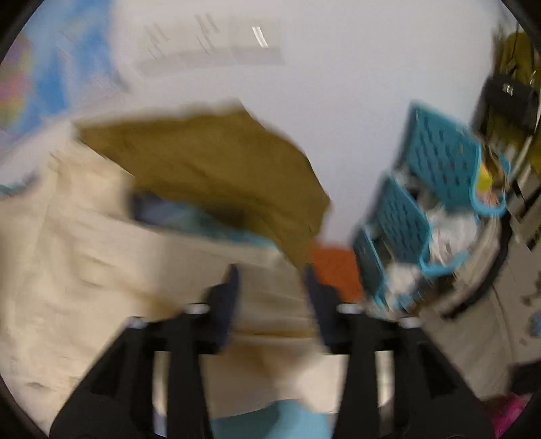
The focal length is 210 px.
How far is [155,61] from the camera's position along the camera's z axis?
17.5 cm

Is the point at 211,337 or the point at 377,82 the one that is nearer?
the point at 211,337

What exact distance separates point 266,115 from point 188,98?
0.103 meters

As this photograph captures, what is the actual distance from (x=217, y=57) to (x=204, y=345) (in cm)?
27.8

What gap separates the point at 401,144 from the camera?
278 millimetres

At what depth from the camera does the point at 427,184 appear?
314 mm

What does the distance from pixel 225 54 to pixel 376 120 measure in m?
0.228

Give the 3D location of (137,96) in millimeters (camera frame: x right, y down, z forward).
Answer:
(-176, -166, 197)

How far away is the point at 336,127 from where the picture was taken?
0.257 meters

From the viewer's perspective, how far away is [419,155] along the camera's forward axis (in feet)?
0.938

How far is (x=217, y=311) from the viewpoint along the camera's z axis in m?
0.079

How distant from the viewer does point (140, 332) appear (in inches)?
2.39

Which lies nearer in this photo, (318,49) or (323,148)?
(318,49)

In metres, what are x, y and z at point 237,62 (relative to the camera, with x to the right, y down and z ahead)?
(-0.040, -0.194, 0.197)

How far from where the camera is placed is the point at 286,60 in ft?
0.659

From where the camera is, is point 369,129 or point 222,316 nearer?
point 222,316

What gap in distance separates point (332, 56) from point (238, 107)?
0.145m
